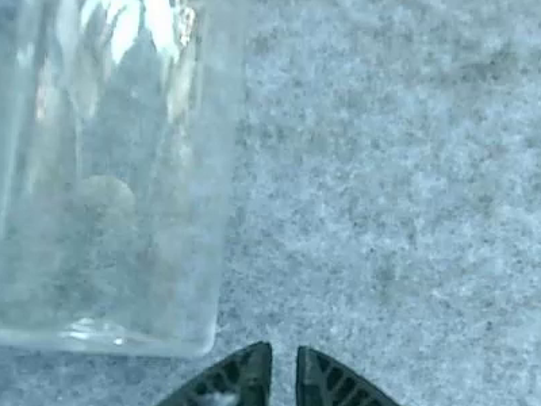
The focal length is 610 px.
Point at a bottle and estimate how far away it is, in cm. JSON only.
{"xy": [102, 251], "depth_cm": 13.3}
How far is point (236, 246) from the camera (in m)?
0.135
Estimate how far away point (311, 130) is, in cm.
14.0
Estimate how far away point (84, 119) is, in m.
0.136
